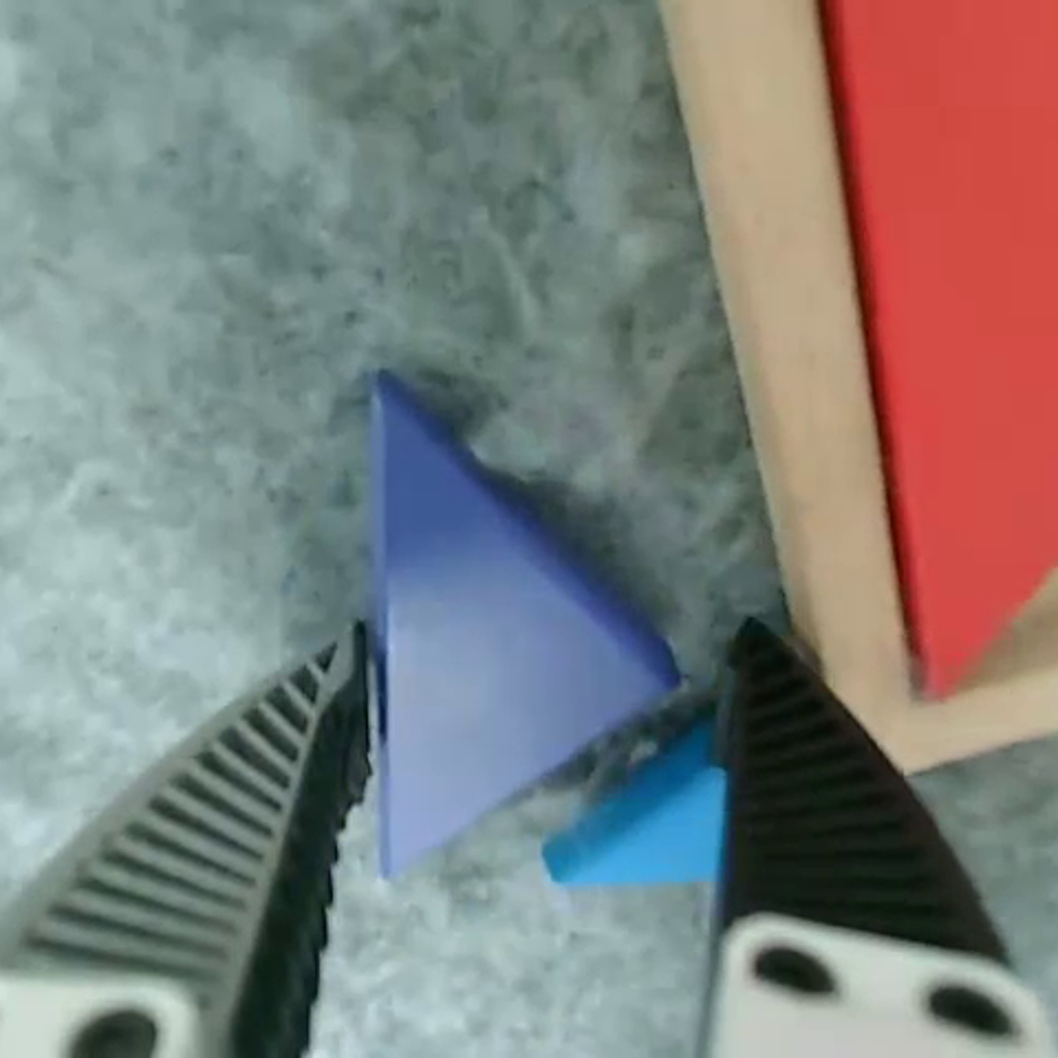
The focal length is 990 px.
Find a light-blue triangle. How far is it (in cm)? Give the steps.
Location: (646, 827)
Edge pixels: (621, 780), (706, 882)
Apparent span = sqrt((706 - 621)^2 + (882 - 780)^2) = 133 px
Real span: about 1.6 cm
Depth = focal length * real span / apparent span = 990 * 1.6 / 133 = 11.9 cm
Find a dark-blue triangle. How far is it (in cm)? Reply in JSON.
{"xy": [481, 640], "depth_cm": 10.6}
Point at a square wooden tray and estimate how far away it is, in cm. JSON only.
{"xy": [768, 331], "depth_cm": 9.3}
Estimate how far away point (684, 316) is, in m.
0.103
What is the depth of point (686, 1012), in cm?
15.5
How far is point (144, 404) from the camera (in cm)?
10.3
